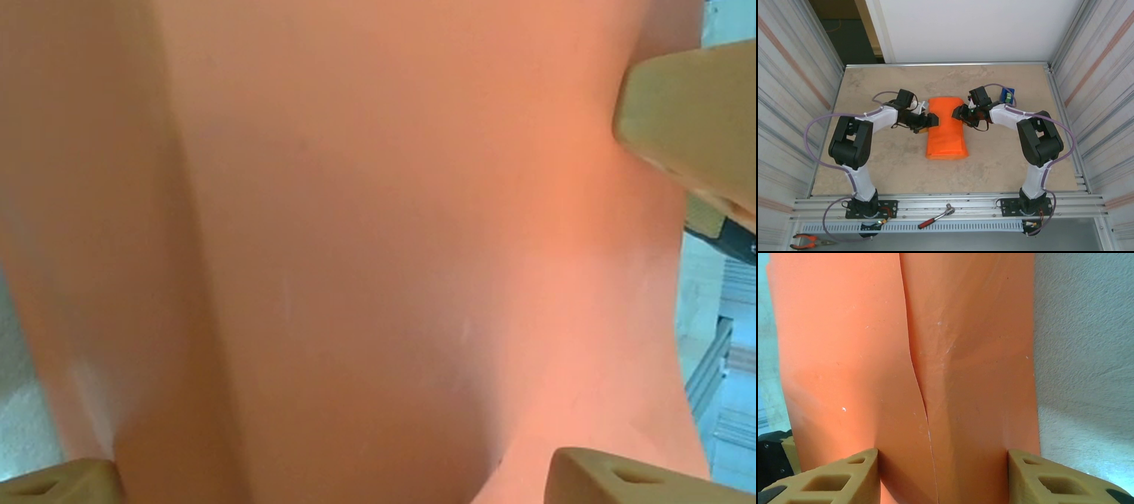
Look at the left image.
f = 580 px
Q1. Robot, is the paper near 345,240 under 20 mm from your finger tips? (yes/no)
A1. No.

